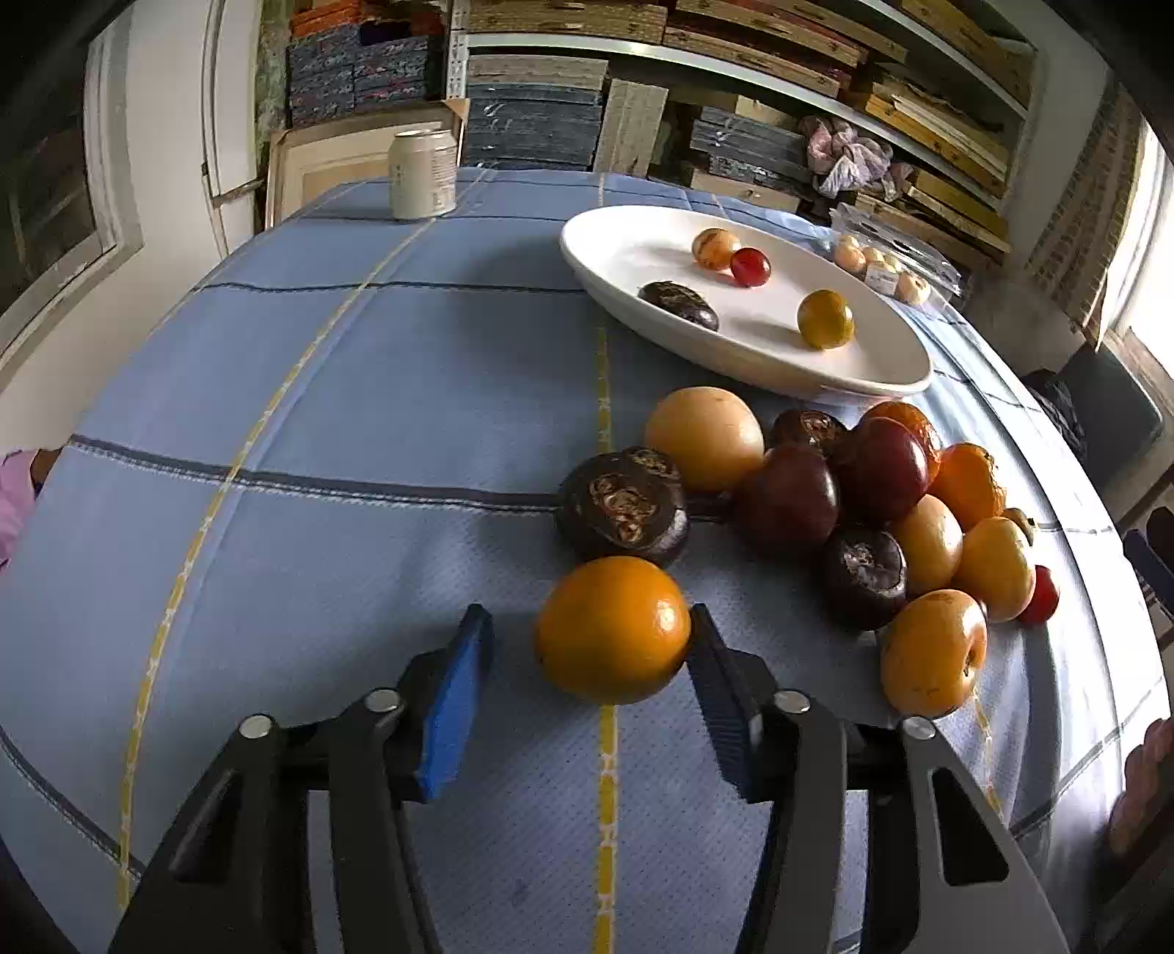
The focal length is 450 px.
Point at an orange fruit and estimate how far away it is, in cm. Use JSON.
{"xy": [613, 628], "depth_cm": 9.6}
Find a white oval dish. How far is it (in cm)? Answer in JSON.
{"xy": [639, 243], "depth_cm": 30.1}
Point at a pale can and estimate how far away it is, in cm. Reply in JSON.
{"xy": [423, 173], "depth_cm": 29.9}
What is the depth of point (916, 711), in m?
0.104
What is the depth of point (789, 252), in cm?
32.1
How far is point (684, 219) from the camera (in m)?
0.321
